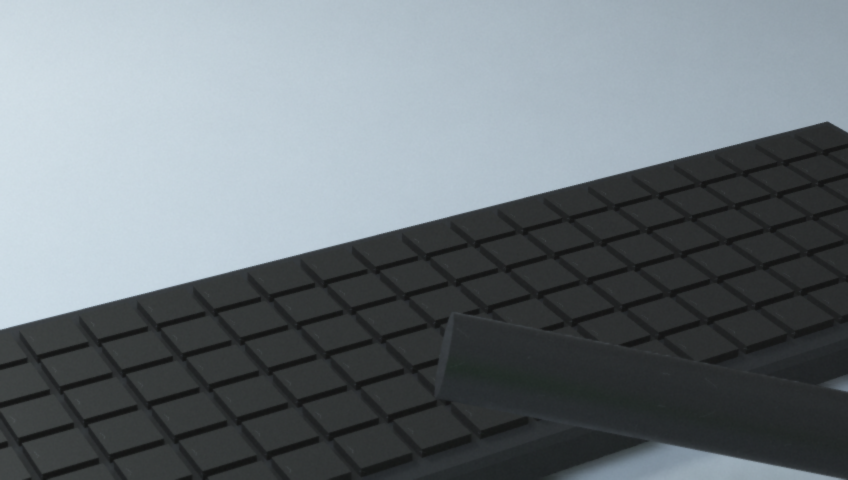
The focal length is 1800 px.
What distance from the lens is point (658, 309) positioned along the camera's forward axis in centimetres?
56.5

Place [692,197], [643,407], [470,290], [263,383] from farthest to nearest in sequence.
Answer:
[692,197], [470,290], [263,383], [643,407]

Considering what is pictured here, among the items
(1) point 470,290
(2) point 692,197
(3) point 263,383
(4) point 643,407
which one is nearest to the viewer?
(4) point 643,407

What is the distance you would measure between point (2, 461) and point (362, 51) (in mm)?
343

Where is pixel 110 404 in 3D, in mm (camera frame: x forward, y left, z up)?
(510, 89, -47)

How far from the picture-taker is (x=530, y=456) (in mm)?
505

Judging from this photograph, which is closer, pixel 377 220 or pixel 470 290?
pixel 470 290

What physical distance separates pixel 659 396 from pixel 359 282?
15.6 centimetres

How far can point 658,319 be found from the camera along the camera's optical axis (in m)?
0.559

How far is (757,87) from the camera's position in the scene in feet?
2.500

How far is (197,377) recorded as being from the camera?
0.528 m

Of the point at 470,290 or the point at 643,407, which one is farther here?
the point at 470,290

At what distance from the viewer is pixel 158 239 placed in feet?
2.071

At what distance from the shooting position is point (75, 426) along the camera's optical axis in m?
0.506

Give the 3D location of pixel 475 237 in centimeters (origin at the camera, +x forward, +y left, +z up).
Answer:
(60.3, -1.7, 0.1)

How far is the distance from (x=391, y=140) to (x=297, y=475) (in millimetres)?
247

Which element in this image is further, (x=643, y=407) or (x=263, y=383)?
(x=263, y=383)

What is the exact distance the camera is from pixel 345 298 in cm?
56.6

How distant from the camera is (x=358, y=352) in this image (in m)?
0.538

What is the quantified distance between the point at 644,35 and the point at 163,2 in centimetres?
22.0

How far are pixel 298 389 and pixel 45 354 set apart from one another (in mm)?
78

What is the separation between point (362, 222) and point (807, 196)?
0.518 ft

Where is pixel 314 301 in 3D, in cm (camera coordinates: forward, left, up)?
(56.3, 3.4, -1.9)
